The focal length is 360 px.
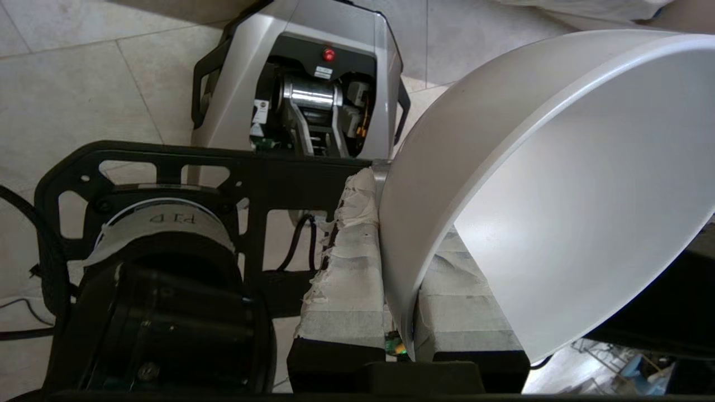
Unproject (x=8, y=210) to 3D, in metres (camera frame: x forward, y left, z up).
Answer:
(1.018, 0.992, -0.016)

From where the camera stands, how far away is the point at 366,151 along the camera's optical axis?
1040 mm

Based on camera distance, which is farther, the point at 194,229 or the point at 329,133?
the point at 329,133

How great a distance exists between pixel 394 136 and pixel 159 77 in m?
0.672

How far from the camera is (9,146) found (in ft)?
3.113

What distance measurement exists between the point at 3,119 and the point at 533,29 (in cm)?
166.7

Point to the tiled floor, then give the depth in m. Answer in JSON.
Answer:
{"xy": [72, 84], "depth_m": 0.925}

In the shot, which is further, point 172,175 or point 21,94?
point 21,94

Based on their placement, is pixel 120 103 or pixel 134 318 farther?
pixel 120 103

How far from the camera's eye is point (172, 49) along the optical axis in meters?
0.963

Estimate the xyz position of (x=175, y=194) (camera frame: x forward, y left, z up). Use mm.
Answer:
(253, 128, 8)

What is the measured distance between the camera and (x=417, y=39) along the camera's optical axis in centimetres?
120.5

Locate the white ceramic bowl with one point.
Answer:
[558,195]

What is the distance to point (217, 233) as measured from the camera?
0.777ft

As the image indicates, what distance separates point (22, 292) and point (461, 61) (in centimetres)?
168.9

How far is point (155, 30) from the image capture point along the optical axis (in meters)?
0.925

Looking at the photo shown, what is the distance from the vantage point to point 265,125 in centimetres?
101.6

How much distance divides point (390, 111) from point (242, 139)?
410 mm

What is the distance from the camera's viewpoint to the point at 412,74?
126.3 cm
